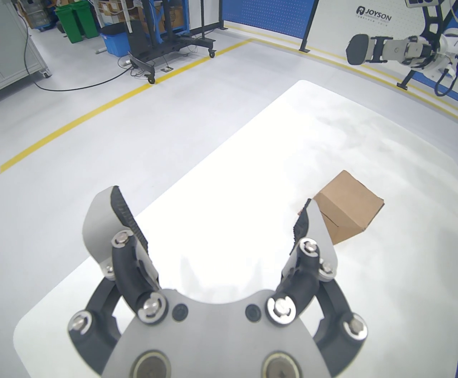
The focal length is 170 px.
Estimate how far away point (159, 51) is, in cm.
186.6
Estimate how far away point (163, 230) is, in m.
0.297
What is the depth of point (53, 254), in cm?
81.7
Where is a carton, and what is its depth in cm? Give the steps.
Location: (349, 204)
Edges: (325, 185), (365, 229)
Size in the image = √((365 - 325)² + (229 - 185)²) = 59 px
True size ≈ 8.3 cm
Depth = focal length × true size / size in the image = 170 × 8.3 / 59 = 23.9 cm
